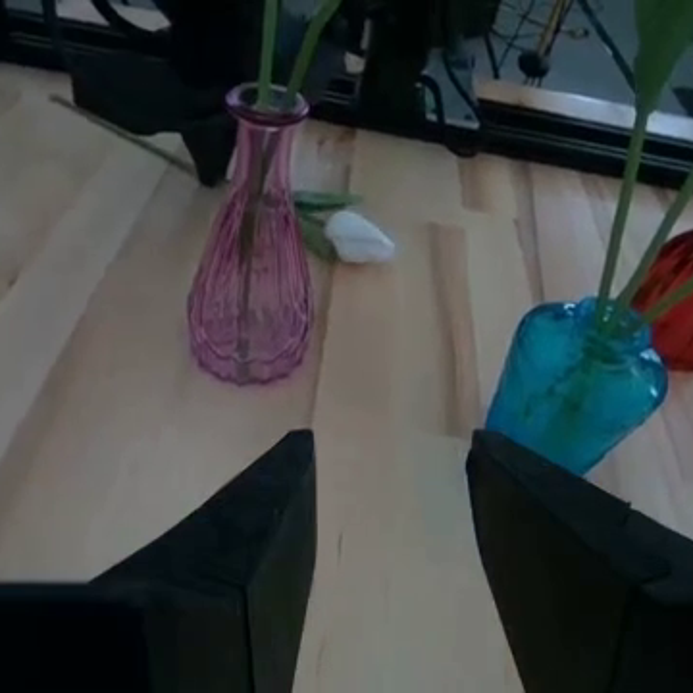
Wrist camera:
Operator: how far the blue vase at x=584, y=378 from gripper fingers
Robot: 7.1 inches.
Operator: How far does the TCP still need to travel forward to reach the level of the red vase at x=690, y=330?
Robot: 10.2 inches.
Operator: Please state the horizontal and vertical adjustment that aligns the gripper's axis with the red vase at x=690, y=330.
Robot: Right 7.8 inches, down 2.5 inches.
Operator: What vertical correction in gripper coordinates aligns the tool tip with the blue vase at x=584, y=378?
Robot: Down 1.9 inches.
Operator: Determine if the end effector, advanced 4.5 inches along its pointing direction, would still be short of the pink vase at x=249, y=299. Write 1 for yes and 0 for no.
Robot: 1
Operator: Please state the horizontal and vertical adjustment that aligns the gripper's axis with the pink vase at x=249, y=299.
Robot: Left 2.2 inches, down 1.1 inches.
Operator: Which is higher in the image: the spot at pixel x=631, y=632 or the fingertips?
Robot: The fingertips.
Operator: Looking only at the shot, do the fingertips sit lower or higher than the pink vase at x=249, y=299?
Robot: Lower.
